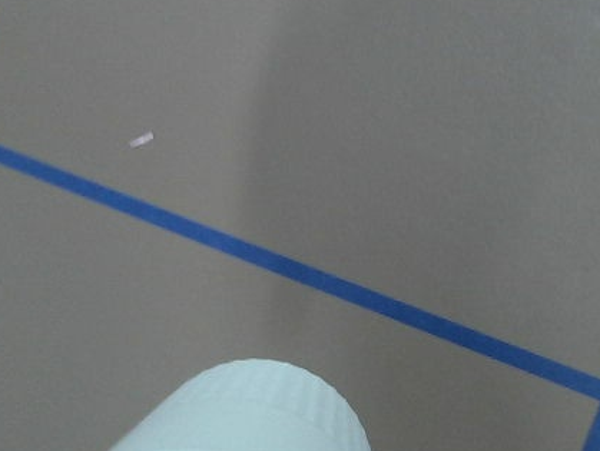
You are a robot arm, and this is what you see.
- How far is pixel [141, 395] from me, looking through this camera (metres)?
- 0.371m
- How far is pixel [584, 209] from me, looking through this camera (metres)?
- 0.315m
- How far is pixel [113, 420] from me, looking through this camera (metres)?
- 0.375m
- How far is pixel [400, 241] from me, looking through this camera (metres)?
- 0.336m
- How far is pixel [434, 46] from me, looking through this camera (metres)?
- 0.332m
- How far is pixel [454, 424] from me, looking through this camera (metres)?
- 0.330m
